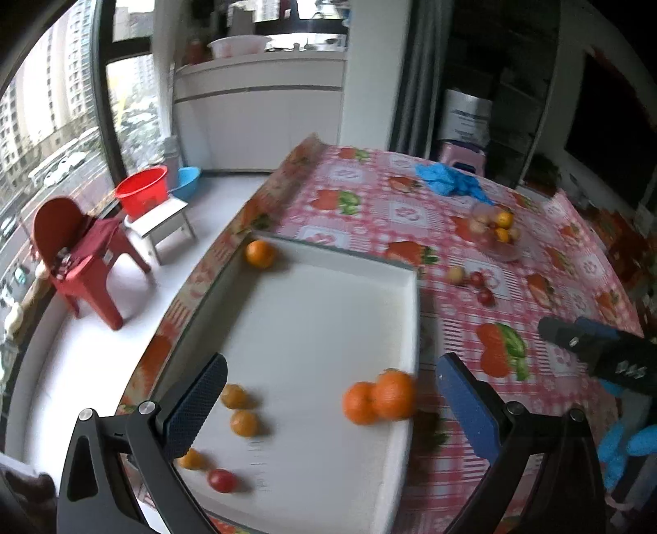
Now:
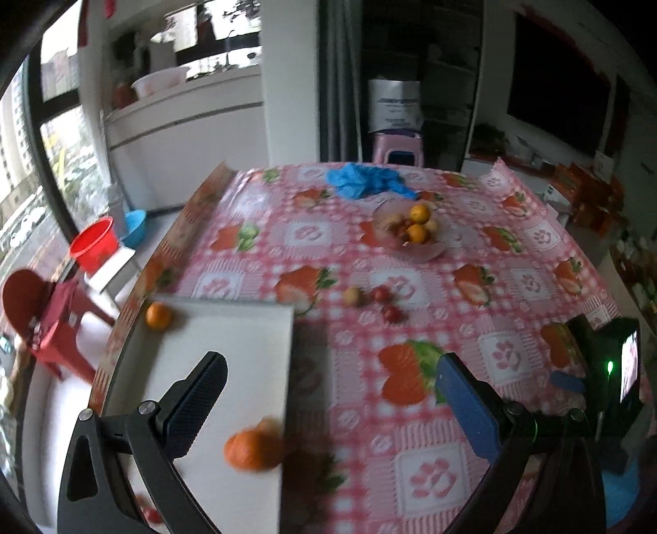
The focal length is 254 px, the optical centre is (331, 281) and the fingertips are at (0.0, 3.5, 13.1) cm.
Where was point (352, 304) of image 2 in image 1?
[454, 282]
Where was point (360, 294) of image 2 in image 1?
[463, 275]
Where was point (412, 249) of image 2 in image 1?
[498, 249]
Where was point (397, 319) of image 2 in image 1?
[488, 303]
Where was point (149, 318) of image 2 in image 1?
[251, 254]
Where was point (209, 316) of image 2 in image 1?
[317, 266]
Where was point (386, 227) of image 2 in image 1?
[479, 224]
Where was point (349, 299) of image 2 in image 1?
[453, 277]
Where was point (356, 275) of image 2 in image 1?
[453, 258]
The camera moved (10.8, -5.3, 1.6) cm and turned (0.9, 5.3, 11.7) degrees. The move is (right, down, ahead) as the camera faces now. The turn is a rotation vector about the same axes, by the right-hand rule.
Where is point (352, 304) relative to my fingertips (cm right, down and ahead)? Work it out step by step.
Match in image 1: (454, 282)
Lens distortion: too large to triangulate
Depth ≈ 31.1 cm
Right of the camera = (x - centre x) * depth / focal length = (352 - 331) * 31.1 / 254 = 2.6 cm
Down from the camera = (y - centre y) * depth / focal length = (304 - 281) * 31.1 / 254 = 2.8 cm
From the fingertips = (right, down, depth) - fingertips = (2.6, 2.8, 31.1) - (0.0, 3.5, 13.1) = (2.6, -0.7, 18.0) cm
If I closed now, would that point be between the fingertips? no
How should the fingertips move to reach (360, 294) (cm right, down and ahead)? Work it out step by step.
Match in image 1: (463, 275)
Lens distortion: too large to triangulate
Depth ≈ 30.7 cm
Right of the camera ≈ 3.6 cm
Down from the camera ≈ 1.7 cm
From the fingertips = (right, down, depth) - fingertips = (3.6, 1.7, 30.7) - (0.0, 3.5, 13.1) = (3.6, -1.8, 17.6) cm
If I closed now, would that point be between the fingertips? no
